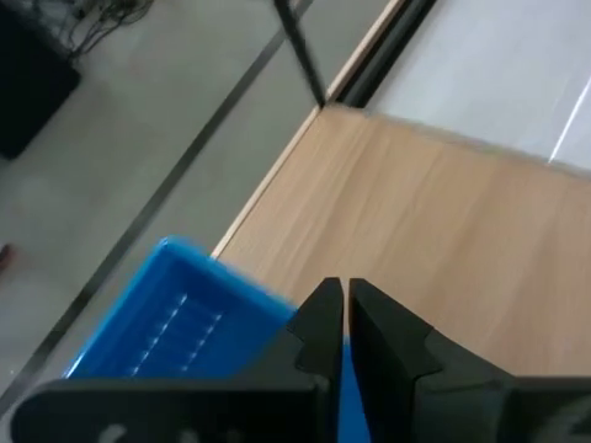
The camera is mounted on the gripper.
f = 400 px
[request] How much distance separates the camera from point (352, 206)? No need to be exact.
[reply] 23 cm
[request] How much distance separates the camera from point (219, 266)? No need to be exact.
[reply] 16 cm
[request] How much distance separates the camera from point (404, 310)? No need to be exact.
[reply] 8 cm
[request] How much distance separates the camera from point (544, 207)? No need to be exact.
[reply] 19 cm
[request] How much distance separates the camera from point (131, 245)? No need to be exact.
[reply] 159 cm
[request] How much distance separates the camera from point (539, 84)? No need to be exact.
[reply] 27 cm
